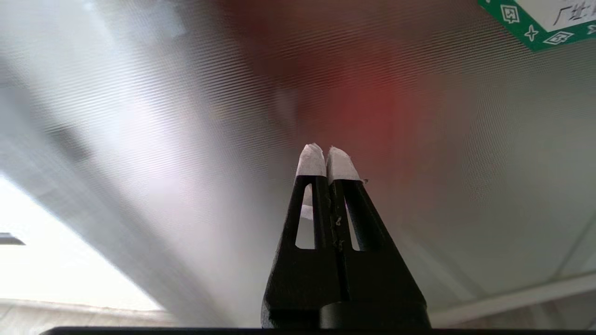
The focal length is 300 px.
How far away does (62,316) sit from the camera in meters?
1.515

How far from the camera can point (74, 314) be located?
1510 millimetres
